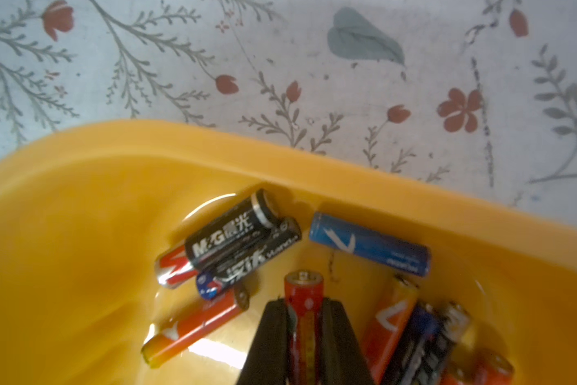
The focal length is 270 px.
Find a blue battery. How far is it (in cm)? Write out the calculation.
Position in the image: (349, 238)
Opposite edges: (311, 225), (430, 264)
Size in pixels = √((430 − 311)² + (264 − 225)²) = 125 px
Real size ≈ 4.3 cm
Depth = focal length × real size ÷ size in pixels = 270 × 4.3 ÷ 125 = 9.3 cm
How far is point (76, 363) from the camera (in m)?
0.095
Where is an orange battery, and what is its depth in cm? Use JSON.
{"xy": [401, 296], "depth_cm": 9.9}
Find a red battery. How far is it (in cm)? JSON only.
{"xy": [493, 367], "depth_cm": 9.6}
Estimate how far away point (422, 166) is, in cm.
10.8
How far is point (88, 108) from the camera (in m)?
0.122
